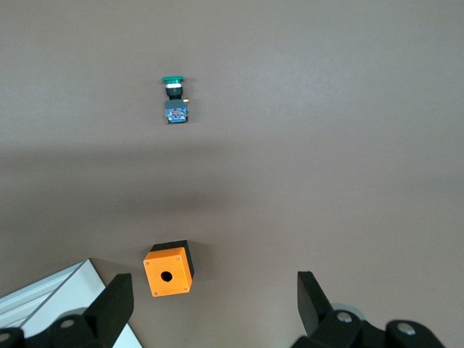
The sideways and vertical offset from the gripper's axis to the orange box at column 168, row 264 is 11 cm left and 14 cm down.
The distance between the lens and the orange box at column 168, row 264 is 51 cm.
